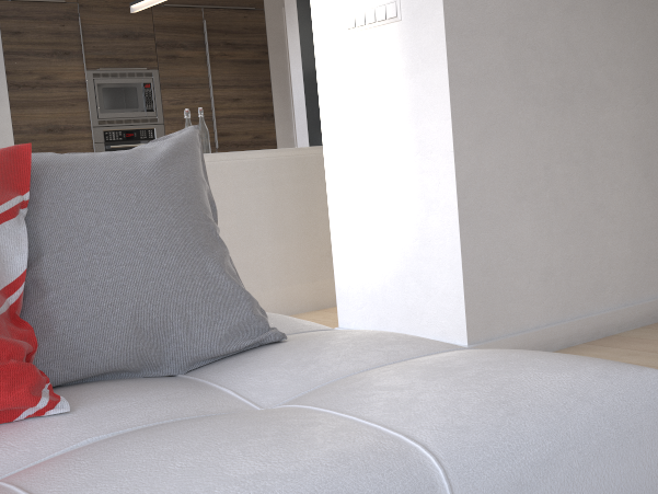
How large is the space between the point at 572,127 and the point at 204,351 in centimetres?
230

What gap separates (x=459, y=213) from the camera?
327cm

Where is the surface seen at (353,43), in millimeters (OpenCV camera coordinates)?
(91, -755, 3622)

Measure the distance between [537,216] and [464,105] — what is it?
0.52 meters

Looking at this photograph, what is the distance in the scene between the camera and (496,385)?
1351 mm

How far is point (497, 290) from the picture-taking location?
11.1 ft

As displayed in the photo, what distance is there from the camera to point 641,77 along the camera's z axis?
384cm

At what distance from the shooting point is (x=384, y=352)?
167 cm

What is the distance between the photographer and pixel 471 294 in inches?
130

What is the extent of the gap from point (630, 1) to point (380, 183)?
1.25 metres

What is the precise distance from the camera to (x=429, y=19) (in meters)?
3.27

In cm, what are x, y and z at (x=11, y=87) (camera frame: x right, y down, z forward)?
(-229, -115, 720)

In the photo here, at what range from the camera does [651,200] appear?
3896 mm

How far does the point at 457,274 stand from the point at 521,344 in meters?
0.38

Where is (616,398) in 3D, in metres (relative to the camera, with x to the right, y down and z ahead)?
(0.41, 0.21, 1.35)

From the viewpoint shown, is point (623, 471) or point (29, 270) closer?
point (623, 471)

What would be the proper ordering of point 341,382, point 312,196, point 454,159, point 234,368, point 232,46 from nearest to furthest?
point 341,382 < point 234,368 < point 454,159 < point 312,196 < point 232,46

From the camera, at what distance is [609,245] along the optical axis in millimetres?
3741

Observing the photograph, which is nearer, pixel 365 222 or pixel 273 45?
pixel 365 222

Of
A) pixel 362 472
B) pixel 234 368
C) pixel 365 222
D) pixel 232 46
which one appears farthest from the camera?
pixel 232 46

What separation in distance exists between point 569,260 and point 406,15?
1088 mm

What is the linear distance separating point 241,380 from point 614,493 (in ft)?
2.02

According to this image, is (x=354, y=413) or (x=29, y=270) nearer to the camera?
(x=354, y=413)
